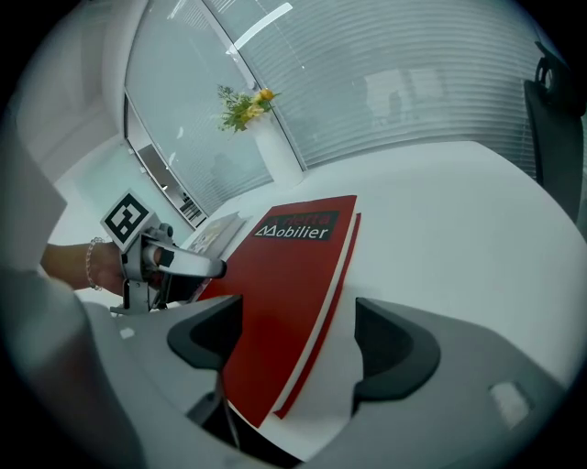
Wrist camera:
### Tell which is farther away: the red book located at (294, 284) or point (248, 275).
Point (248, 275)

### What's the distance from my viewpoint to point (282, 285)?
12.6 cm

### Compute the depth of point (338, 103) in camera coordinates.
32.9 cm

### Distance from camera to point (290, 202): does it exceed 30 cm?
Yes

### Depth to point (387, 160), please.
29.4 cm

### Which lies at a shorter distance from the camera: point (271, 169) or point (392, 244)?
Point (392, 244)

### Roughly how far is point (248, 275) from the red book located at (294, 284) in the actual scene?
6.7 cm

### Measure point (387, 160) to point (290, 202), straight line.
27.5 cm

